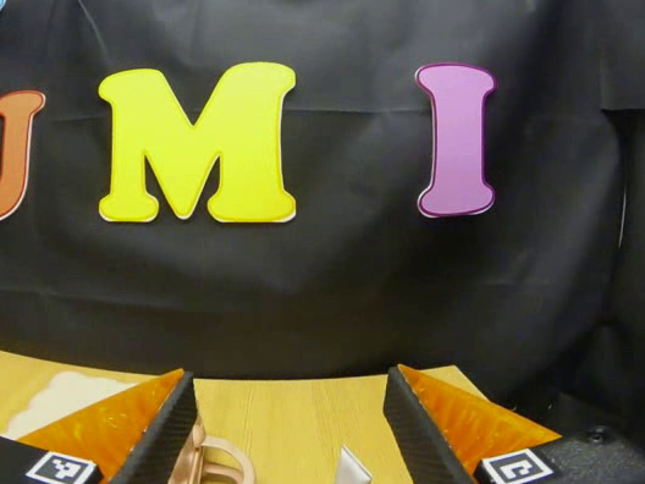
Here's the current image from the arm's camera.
does pixel column 324, row 97 sit further than 0.8 meters away from the lens
Return JSON.
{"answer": false}

does pixel column 116, row 361 sit further than 0.3 meters away from the lens
Return JSON.
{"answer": true}

does pixel column 137, row 187 sit further than 1.2 meters away from the lens
Return JSON.
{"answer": false}

does pixel column 59, row 62 sit further than 0.2 meters away from the lens
Return JSON.
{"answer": true}

